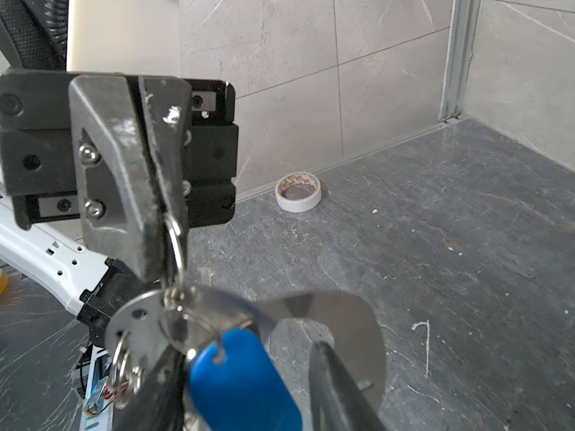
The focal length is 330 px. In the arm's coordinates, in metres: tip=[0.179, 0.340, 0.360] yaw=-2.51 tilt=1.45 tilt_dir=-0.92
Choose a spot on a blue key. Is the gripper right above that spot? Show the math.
Blue key: pixel (241, 388)
Going straight down, the gripper lands: below the picture
Gap right in the picture ≈ 0.000 m
Gap up in the picture ≈ -0.010 m, after correcting for the viewing angle (in raw pixels, the point is above the landing spot)
Picture right, in the arm's axes = (cos(yaw), sin(yaw)) = (cos(-2.51), sin(-2.51)) = (-0.807, -0.590)
Picture up, in the arm's axes = (-sin(yaw), cos(yaw)) = (0.590, -0.807)
Move = gap right * picture right + gap up * picture up = 0.000 * (-0.807, -0.590) + (-0.010) * (0.590, -0.807) = (-0.006, 0.008) m
New position = tip + move = (0.179, 0.340) + (-0.006, 0.008) = (0.173, 0.348) m
Distance to move = sqrt((-0.006)^2 + 0.008^2) = 0.010 m
Lined up (within 0.02 m)? 0.010 < 0.02, so yes
